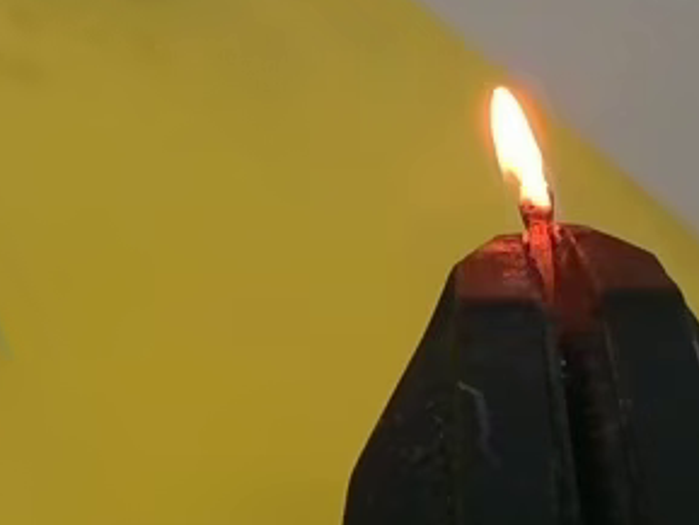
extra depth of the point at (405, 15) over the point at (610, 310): 296 millimetres.
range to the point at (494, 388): 69 millimetres.
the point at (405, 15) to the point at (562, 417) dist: 320 millimetres.
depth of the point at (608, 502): 64 millimetres.
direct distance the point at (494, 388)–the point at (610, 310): 12 millimetres.
